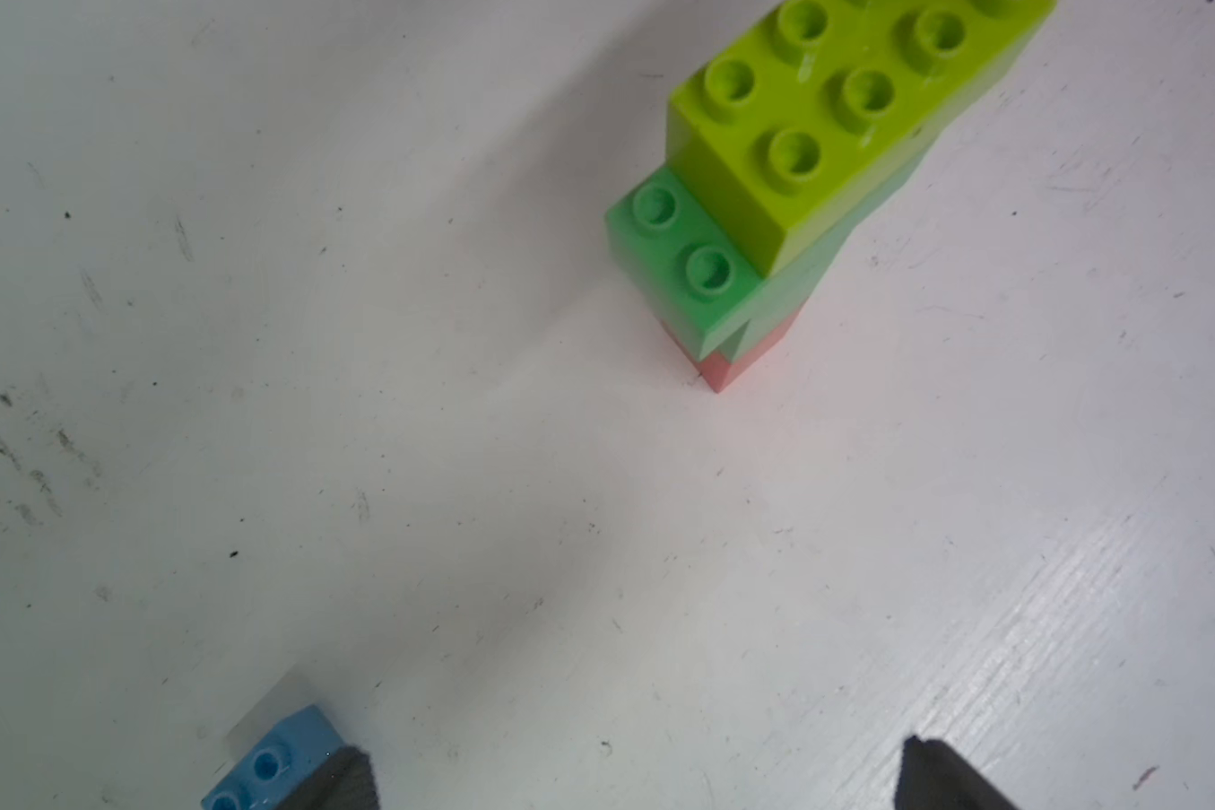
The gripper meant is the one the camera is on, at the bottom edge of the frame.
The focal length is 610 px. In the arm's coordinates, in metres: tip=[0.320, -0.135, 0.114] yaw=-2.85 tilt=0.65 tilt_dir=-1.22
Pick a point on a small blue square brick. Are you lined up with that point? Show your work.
Small blue square brick: at (293, 748)
Where the gripper would land if it went straight down: (663, 655)
Gap right in the image ≈ -0.110 m
Gap up in the image ≈ -0.021 m
Image right, in the arm's axes = (cos(yaw), sin(yaw)) = (cos(-2.85), sin(-2.85)) = (-0.958, -0.287)
Image up, in the arm's axes = (-sin(yaw), cos(yaw)) = (0.287, -0.958)
Move = gap right × image right + gap up × image up = -0.110 × (-0.958, -0.287) + (-0.021) × (0.287, -0.958) = (0.099, 0.052) m
Goal = tip + move = (0.320, -0.135) + (0.099, 0.052) = (0.419, -0.083) m
Length of the move = √(0.099² + 0.052²) = 0.112 m
Lined up (within 0.02 m)? 0.112 ≥ 0.02, so no
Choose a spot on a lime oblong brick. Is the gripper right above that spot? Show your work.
Lime oblong brick: at (844, 83)
Where the gripper would land if it went straight down: (663, 655)
Gap right in the image ≈ 0.034 m
Gap up in the image ≈ 0.104 m
Image right, in the arm's axes = (cos(yaw), sin(yaw)) = (cos(-2.85), sin(-2.85)) = (-0.958, -0.287)
Image up, in the arm's axes = (-sin(yaw), cos(yaw)) = (0.287, -0.958)
Move = gap right × image right + gap up × image up = 0.034 × (-0.958, -0.287) + 0.104 × (0.287, -0.958) = (-0.003, -0.109) m
Goal = tip + move = (0.320, -0.135) + (-0.003, -0.109) = (0.317, -0.244) m
Length of the move = √((-0.003)² + (-0.109)²) = 0.109 m
Lined up (within 0.02 m)? 0.109 ≥ 0.02, so no
